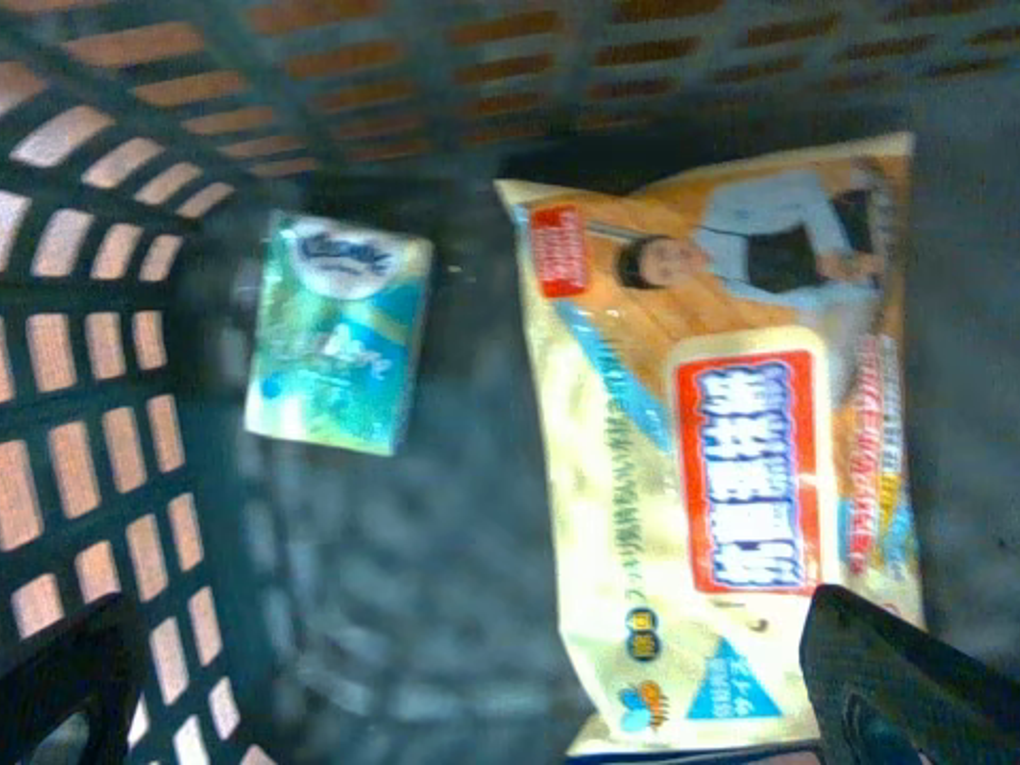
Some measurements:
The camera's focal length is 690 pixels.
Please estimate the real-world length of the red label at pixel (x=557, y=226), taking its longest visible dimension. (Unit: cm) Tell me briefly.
2.8 centimeters, roughly.

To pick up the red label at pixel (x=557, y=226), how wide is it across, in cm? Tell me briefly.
1.6 centimeters wide.

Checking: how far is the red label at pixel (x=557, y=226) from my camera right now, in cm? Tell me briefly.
Around 21.5 centimeters.

